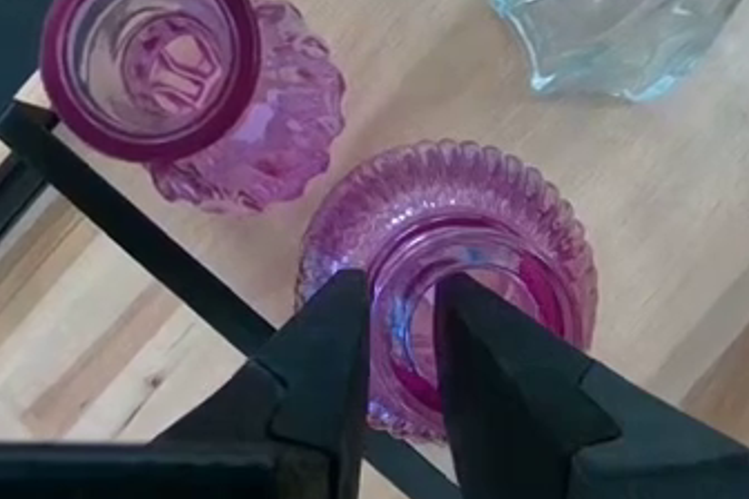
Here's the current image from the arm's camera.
If the camera were pointing due north, would the knobbly pink vase at pixel (192, 81) be east or west of the ribbed pink vase at pixel (444, 208)?
[a] west
[b] east
a

Measuring each object's horizontal distance from the right edge of the image, which is farther, the ribbed pink vase at pixel (444, 208) or the knobbly pink vase at pixel (192, 81)?
[a] the knobbly pink vase
[b] the ribbed pink vase
a

